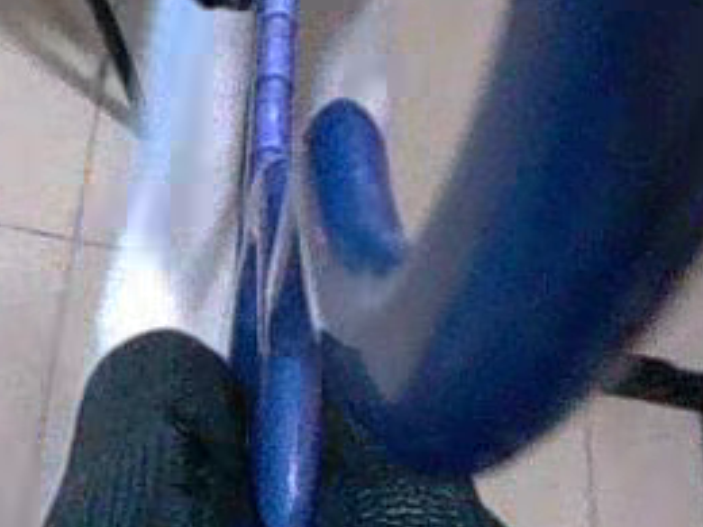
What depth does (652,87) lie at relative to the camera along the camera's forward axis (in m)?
0.059

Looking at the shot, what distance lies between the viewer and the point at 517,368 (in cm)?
6.3

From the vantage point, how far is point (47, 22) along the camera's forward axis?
1166 mm

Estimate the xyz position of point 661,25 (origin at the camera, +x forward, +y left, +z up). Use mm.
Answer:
(57, -15, 12)

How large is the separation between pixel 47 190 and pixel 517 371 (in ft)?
3.438

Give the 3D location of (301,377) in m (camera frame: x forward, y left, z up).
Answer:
(0.076, 0.004, -0.008)

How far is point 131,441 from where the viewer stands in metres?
0.068

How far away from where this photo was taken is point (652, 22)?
5.7 centimetres

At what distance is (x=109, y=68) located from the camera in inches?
45.71

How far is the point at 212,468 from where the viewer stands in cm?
6.7

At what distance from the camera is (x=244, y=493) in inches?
2.65

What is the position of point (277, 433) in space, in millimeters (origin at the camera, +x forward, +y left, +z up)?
(72, 5, -11)

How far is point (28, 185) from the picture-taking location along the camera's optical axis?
1.056 meters
